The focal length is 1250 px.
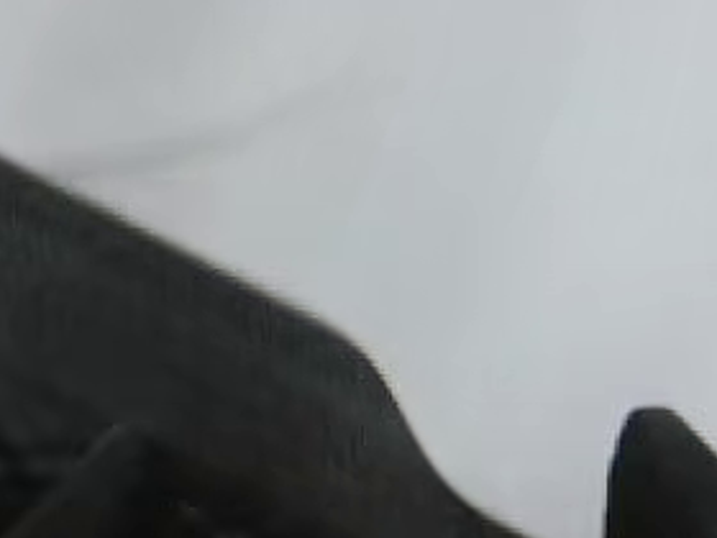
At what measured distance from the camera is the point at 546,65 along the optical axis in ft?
1.028

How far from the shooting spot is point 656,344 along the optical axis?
29.3 centimetres

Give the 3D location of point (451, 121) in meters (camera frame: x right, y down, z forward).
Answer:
(0.024, -0.037, 0.315)

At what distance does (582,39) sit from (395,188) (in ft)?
0.197

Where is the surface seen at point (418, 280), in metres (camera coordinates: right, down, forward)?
(0.015, 0.003, 0.308)

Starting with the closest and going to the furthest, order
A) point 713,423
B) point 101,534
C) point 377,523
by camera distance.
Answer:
point 101,534 < point 713,423 < point 377,523

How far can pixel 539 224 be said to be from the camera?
0.305m

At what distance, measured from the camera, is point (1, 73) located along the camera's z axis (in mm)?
346

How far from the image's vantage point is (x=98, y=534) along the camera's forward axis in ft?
0.314

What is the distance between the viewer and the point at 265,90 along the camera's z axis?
1.075 feet

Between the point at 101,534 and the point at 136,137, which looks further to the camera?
the point at 136,137

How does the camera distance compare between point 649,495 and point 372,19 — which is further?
point 372,19

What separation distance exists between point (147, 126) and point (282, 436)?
617 mm

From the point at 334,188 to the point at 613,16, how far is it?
0.082 metres

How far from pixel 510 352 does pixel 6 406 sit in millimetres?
745

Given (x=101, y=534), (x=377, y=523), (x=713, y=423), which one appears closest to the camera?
(x=101, y=534)

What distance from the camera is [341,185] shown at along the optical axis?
318 millimetres

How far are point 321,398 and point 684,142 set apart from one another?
649 mm

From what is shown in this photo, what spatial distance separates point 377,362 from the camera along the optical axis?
306mm

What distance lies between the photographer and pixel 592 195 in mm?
304

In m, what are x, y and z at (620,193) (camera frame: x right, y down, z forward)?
(0.064, -0.018, 0.303)

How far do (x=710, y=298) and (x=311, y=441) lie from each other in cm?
65.4
